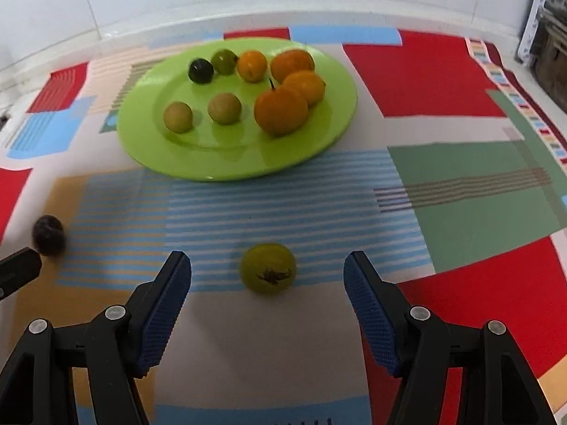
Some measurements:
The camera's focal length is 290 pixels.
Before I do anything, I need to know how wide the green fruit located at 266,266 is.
28mm.
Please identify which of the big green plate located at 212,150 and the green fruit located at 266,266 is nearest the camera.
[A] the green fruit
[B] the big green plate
[A] the green fruit
